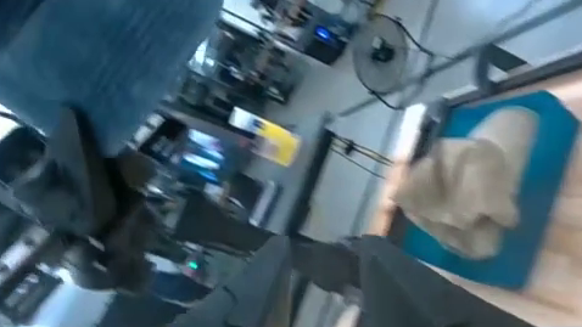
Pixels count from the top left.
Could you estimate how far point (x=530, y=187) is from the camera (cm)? 46.9 centimetres
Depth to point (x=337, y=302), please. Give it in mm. 908 millimetres
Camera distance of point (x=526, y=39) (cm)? 206.0 centimetres
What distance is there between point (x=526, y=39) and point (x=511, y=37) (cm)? 14.4 centimetres
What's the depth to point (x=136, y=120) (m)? 0.233 metres
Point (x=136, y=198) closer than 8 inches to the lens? No
